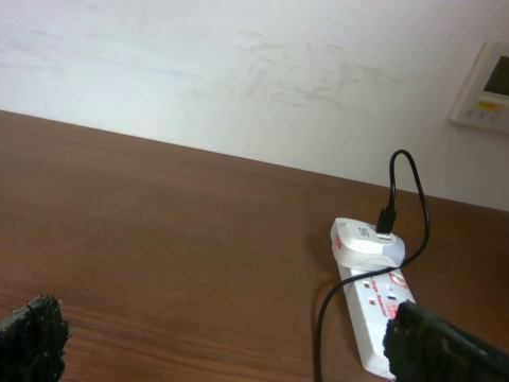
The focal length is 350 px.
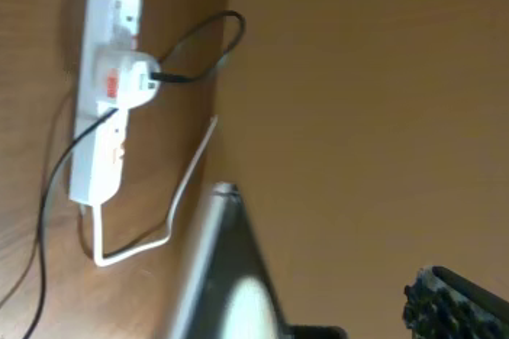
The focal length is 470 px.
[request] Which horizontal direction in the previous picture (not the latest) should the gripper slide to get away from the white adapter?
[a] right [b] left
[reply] b
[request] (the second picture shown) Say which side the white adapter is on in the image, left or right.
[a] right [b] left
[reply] b
